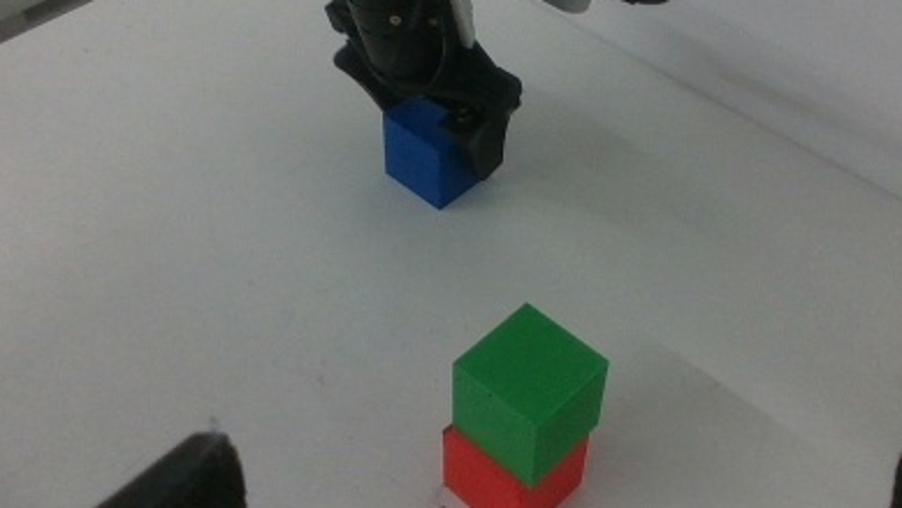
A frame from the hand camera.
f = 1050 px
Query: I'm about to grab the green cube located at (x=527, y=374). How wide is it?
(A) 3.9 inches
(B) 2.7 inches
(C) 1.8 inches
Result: (B) 2.7 inches
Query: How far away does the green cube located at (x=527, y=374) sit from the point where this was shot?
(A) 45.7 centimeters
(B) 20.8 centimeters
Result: (A) 45.7 centimeters
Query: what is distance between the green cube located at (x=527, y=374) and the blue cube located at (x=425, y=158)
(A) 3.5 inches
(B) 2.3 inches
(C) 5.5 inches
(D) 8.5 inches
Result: (D) 8.5 inches
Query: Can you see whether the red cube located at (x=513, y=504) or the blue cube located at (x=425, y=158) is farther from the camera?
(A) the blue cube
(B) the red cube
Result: (A) the blue cube
